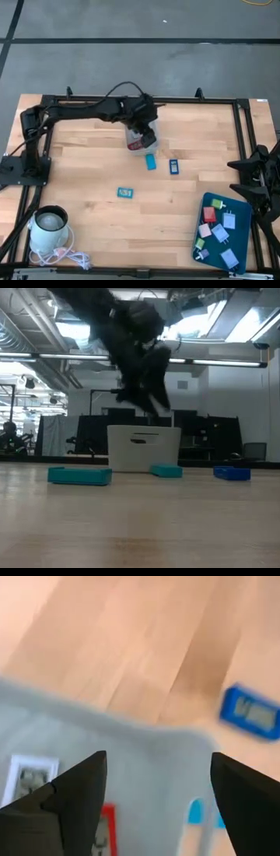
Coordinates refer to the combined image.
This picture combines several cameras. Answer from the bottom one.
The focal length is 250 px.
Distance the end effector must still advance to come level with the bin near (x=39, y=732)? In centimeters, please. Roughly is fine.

In the pointing direction, the distance still to close between the jaws and the bin near (x=39, y=732) is 9cm.

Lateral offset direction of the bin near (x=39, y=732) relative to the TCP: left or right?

With the gripper as reference, the bin near (x=39, y=732) sits to the left.

